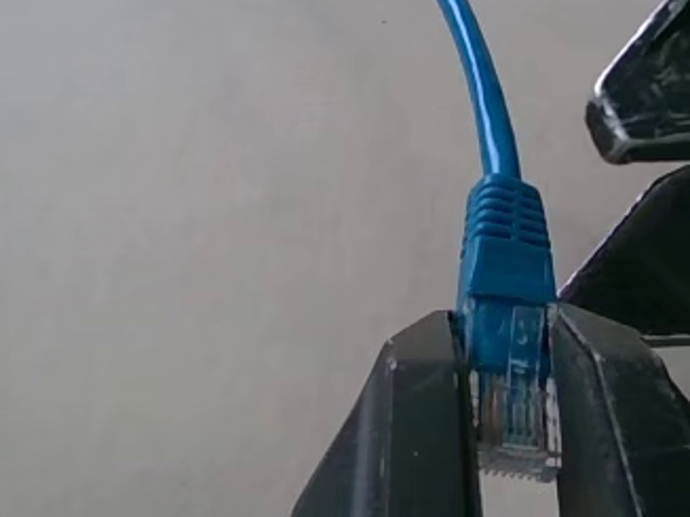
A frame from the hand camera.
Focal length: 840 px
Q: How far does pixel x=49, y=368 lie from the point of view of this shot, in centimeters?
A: 14.9 centimeters or so.
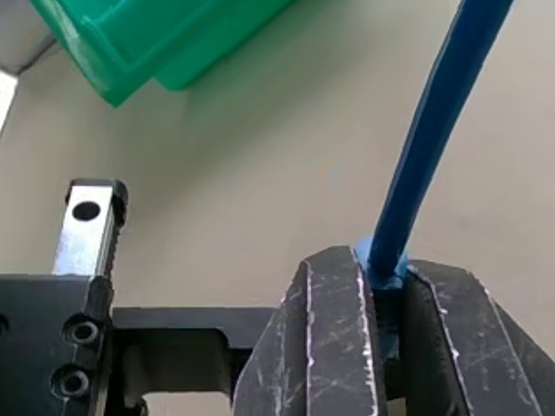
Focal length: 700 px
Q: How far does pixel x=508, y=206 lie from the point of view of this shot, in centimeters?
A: 18.0 centimeters or so.
